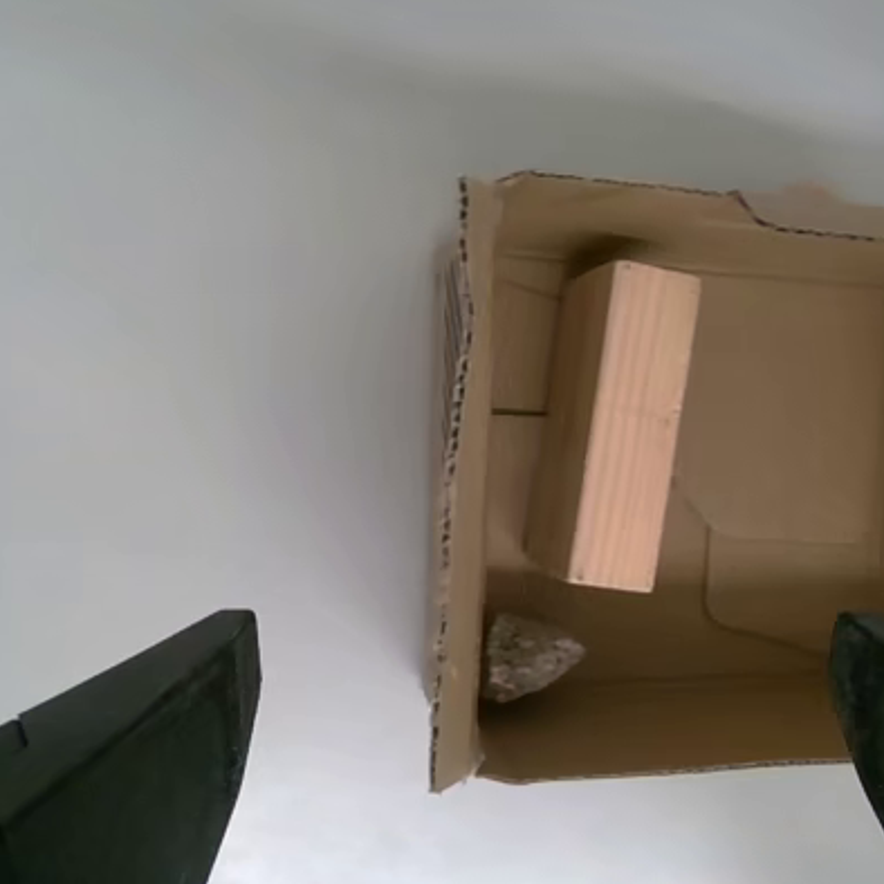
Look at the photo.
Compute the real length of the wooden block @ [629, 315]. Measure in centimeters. 12 cm
